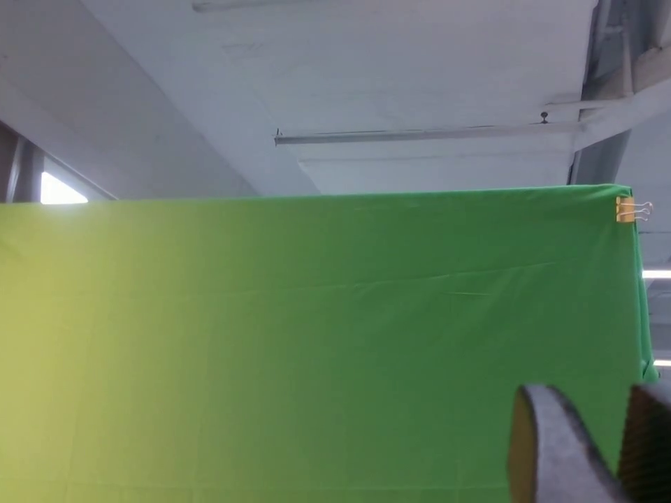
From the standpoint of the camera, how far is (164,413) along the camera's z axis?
84.0 centimetres

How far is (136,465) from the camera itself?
83.0cm

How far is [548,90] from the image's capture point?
7.684 ft

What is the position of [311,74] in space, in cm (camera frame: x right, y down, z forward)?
(-9.0, -67.0, 241.9)

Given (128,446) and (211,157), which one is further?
(211,157)

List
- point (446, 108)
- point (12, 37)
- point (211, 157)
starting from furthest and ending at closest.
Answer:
point (211, 157) → point (446, 108) → point (12, 37)

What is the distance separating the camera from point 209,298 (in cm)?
86.9

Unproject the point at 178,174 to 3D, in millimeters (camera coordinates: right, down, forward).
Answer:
(-751, -371, 3098)

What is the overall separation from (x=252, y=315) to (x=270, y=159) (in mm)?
2513

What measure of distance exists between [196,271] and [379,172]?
91.27 inches

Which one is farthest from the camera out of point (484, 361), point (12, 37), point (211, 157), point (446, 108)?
point (211, 157)

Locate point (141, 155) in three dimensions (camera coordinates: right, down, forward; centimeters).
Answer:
(-83.9, -41.7, 281.3)

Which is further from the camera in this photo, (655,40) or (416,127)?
(416,127)

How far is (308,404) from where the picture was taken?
78.8 cm

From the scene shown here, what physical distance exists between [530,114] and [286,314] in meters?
1.98

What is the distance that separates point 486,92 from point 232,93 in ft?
3.50

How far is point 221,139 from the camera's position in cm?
315.6

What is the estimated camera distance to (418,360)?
765mm

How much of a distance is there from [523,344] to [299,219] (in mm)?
337

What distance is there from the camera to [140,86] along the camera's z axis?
274.1 centimetres

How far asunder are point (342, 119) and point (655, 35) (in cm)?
121.9

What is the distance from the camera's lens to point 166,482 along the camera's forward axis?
2.663ft

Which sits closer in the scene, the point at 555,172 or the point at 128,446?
the point at 128,446
